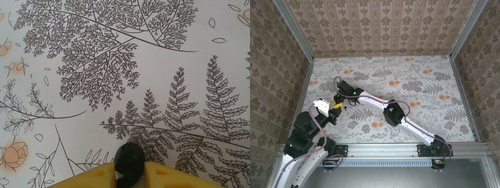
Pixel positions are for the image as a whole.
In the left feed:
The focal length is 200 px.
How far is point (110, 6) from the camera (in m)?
0.143
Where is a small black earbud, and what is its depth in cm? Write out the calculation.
Location: (129, 159)
Endpoints: (128, 142), (131, 186)
Size in pixels = √((131 − 128)² + (186 − 142)²) = 44 px
Physical size ≈ 2.0 cm
Depth = focal length × physical size ÷ size in pixels = 200 × 2.0 ÷ 44 = 9.1 cm
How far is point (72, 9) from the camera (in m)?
0.156
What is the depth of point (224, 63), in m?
0.102
